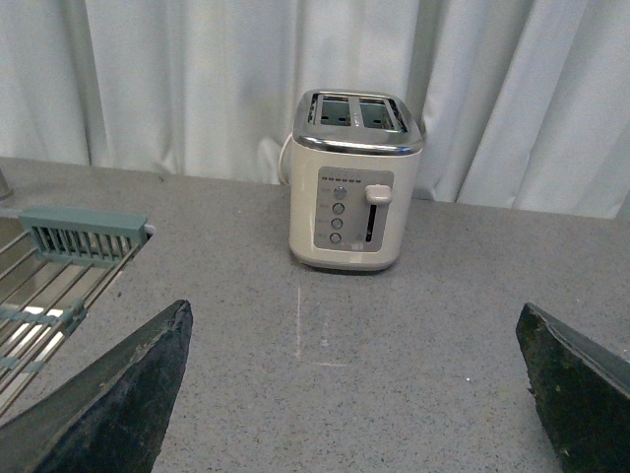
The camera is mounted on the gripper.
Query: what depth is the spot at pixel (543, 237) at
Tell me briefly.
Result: Close to 63.6 cm.
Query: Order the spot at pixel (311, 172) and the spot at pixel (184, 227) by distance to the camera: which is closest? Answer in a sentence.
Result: It's the spot at pixel (311, 172).
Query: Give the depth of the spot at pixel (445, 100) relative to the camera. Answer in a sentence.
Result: Its depth is about 60.0 cm.
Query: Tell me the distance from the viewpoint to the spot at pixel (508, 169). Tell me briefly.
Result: Close to 65.9 cm.
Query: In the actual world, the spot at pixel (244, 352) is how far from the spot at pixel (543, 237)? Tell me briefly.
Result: Estimated: 51.7 cm.
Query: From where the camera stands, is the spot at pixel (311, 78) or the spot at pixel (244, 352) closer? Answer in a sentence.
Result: That's the spot at pixel (244, 352).
